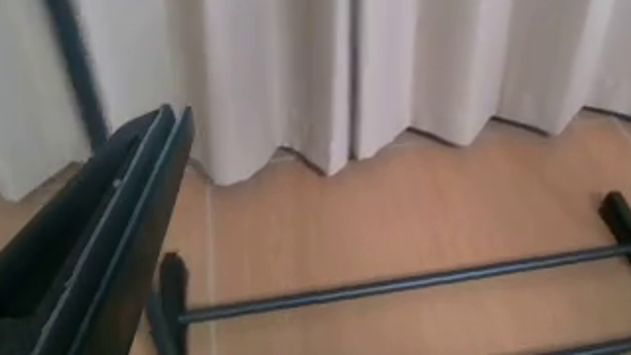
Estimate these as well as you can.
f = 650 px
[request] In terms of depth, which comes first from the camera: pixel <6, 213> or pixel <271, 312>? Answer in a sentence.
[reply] Of pixel <6, 213> and pixel <271, 312>, nearest the camera position is pixel <271, 312>.
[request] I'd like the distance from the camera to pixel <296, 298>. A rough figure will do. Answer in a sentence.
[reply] The distance between the lens and pixel <296, 298> is 97 cm.
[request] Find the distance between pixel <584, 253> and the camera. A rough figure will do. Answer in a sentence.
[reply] The scene depth at pixel <584, 253> is 101 cm.
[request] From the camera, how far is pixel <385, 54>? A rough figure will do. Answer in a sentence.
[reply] The scene depth at pixel <385, 54> is 103 cm.
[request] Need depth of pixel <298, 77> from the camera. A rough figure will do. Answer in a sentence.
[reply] Measured from the camera, pixel <298, 77> is 106 cm away.
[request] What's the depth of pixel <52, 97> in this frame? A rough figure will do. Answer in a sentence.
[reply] The range from the camera to pixel <52, 97> is 107 cm.
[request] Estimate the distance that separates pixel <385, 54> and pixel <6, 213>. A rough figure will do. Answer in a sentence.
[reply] Pixel <6, 213> lies at a distance from pixel <385, 54> of about 69 cm.
